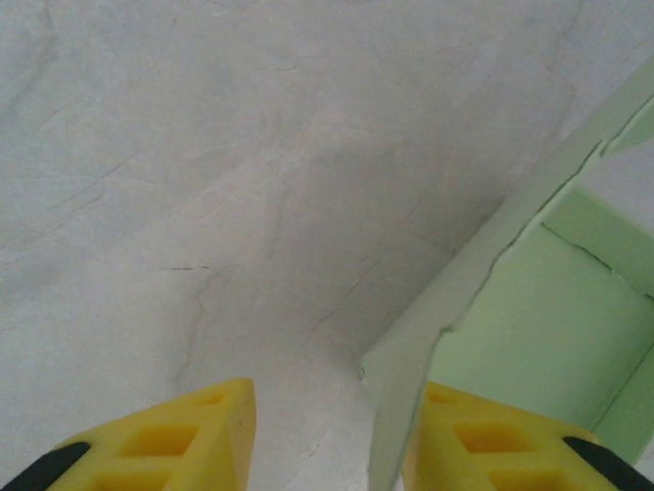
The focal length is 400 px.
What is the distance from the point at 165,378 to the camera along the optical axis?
0.630 ft

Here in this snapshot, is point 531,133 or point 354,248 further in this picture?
point 531,133

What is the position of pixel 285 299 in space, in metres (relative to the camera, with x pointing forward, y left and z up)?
(0.210, 0.019, -0.027)

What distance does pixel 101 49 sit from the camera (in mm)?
196

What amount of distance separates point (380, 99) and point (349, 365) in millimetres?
152

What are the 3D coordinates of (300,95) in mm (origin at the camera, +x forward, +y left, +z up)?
(222, 11, 84)

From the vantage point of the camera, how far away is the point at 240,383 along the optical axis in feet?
0.281

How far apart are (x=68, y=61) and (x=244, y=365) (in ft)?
0.561

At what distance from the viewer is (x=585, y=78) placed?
0.278 meters

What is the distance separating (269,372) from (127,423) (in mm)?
141

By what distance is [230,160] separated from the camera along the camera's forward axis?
0.684 ft

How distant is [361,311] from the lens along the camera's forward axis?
22.1 cm

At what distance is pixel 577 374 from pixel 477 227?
10.5 cm

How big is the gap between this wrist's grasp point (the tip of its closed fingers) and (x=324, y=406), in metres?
0.128

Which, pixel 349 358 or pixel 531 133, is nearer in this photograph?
pixel 349 358

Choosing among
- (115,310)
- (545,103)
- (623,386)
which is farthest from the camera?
(545,103)

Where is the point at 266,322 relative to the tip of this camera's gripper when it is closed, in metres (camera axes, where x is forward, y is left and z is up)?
(0.114, 0.029, -0.004)

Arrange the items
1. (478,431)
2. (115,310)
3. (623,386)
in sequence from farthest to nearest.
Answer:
(623,386) → (115,310) → (478,431)

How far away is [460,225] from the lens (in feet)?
0.793

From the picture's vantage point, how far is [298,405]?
0.208 meters

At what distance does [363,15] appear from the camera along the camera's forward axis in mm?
236

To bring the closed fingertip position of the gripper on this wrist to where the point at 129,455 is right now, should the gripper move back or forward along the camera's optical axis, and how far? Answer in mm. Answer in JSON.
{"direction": "back", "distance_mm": 29}

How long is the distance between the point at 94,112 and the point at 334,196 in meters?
0.127

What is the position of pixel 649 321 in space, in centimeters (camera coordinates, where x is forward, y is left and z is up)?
(24.7, -20.4, -4.7)

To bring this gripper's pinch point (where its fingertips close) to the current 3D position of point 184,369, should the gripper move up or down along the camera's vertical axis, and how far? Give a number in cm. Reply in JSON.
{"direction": "down", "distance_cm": 2.5}

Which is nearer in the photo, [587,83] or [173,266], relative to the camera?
[173,266]
